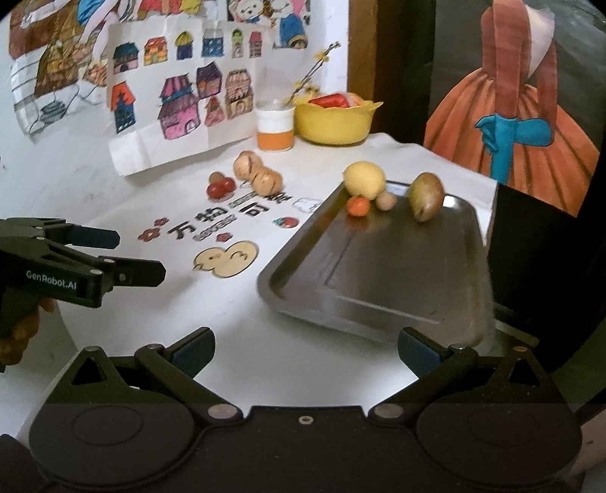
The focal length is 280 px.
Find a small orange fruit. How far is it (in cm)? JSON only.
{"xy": [358, 207], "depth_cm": 34.4}
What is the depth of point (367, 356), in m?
0.20
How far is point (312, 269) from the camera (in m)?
0.28
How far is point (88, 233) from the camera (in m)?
0.21
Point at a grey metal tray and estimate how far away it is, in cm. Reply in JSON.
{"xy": [398, 281], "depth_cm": 26.1}
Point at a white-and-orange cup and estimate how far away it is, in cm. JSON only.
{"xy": [275, 129], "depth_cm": 53.0}
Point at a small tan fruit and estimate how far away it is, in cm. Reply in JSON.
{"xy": [385, 200], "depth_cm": 35.7}
